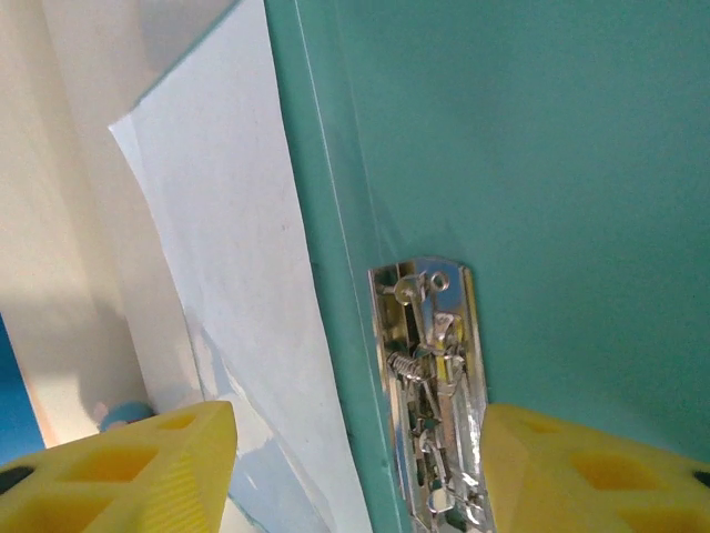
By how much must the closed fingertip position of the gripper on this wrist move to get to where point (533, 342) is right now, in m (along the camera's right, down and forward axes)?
(0.043, -0.015, 0.012)

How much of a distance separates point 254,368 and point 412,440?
135 millimetres

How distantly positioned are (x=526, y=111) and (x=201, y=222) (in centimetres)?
21.2

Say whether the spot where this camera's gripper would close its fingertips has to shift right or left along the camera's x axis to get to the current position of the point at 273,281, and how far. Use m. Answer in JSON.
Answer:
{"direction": "left", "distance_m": 0.039}

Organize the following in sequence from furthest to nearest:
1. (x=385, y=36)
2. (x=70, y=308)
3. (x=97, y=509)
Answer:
(x=70, y=308)
(x=385, y=36)
(x=97, y=509)

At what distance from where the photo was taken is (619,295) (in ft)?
0.289

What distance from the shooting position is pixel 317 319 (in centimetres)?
18.3

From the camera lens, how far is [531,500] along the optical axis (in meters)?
0.069

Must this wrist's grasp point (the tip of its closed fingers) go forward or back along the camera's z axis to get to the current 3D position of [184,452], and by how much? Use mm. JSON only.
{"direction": "back", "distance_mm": 25}

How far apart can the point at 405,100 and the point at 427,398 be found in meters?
0.087

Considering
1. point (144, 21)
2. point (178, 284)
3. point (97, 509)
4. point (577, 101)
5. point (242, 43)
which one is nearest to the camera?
point (97, 509)

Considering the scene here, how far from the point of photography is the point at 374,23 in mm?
120

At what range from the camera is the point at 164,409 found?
0.529m

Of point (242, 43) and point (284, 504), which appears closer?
point (242, 43)

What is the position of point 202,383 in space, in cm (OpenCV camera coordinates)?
(-12.4, 9.6, 35.8)

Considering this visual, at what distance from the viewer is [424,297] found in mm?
127

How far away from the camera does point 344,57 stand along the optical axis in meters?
0.132

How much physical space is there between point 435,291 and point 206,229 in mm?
176

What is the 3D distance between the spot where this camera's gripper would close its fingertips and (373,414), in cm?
7.9

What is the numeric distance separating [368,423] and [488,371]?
0.229ft

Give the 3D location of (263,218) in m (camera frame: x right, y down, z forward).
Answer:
(-0.041, -0.022, 0.198)

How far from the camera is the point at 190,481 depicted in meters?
0.070

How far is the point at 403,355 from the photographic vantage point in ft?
0.454

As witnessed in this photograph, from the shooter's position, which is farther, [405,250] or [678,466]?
[405,250]

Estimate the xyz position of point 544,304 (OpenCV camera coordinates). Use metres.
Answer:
(0.045, 0.009, 0.101)

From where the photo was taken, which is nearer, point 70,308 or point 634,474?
point 634,474

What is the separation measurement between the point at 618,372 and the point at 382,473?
11.1 centimetres
